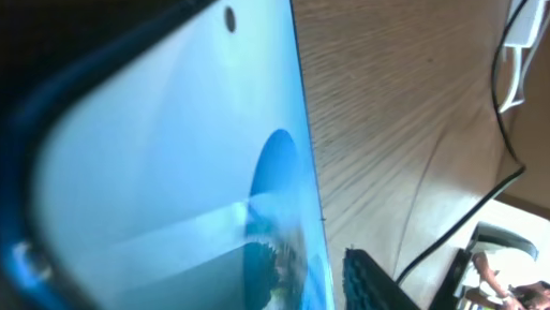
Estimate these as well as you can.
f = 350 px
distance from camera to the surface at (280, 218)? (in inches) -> The camera is 3.8 in from the surface at (280, 218).
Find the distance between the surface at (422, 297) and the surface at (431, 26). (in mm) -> My estimate is 321 mm.
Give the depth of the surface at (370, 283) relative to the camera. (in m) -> I'd estimate 0.073 m.
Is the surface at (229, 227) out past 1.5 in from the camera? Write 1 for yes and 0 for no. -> 1
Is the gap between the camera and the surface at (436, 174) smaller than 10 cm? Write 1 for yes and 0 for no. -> 0
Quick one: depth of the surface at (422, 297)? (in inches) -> About 15.3 in from the camera.
